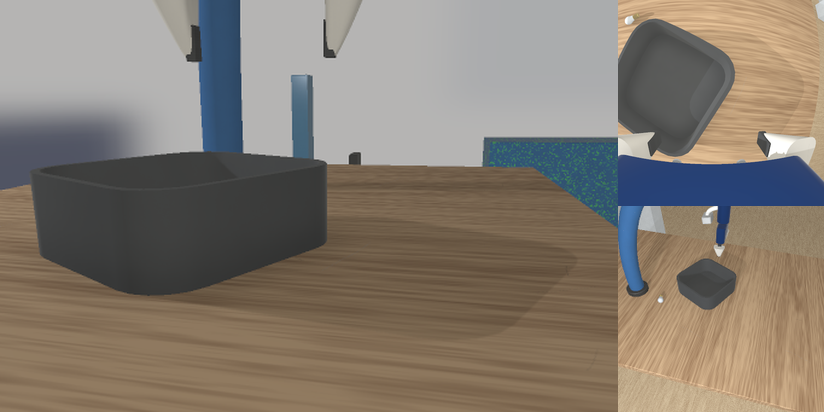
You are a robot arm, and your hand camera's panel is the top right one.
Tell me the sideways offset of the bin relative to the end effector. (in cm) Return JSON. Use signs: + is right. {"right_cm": -8.6}
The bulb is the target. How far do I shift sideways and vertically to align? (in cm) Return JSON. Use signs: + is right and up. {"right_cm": -18.8, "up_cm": 21.2}
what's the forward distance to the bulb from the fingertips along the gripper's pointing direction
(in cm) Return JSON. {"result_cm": 14.6}
